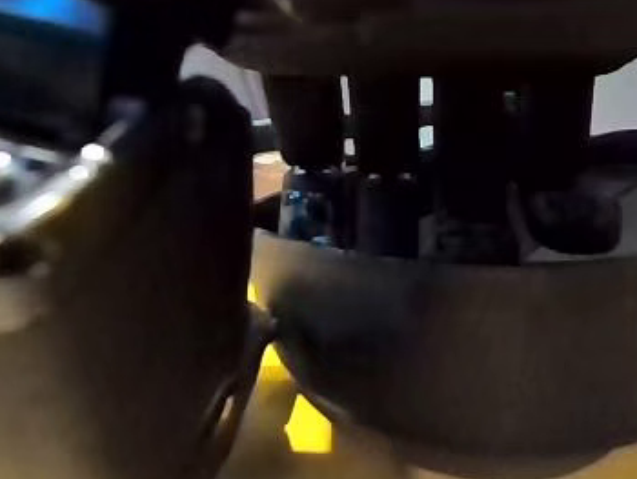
For point <93, 241> versus point <636, 407>, the deeper object is point <636, 407>.
Of point <182, 259> and point <308, 250>, the one sitting further away is point <308, 250>.
Looking through the camera, the black plastic housing at <535, 357> is about 0.09 meters away.
A straight line from point <93, 241> to the black plastic housing at <535, 357> would be 0.07 meters long.
The range from the camera to point <295, 294> is 0.11 meters.
The distance from the camera to point <490, 352> is 0.09 meters.
In the real scene, point <435, 268> and point <308, 250> are separated by 0.03 meters, point to point.
The distance of point <636, 407> from point <182, 259> is about 0.08 meters.
